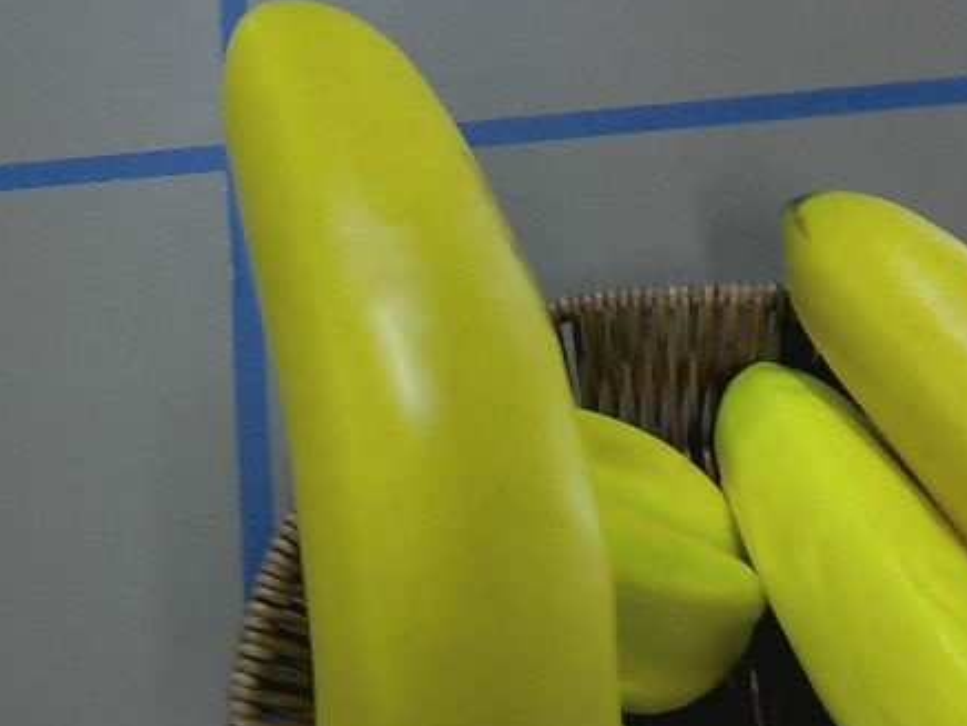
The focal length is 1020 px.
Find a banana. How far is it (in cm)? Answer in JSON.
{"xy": [455, 567], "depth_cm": 11.4}
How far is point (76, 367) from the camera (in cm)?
35.5
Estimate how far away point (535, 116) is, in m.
0.377
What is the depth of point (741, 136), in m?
0.369
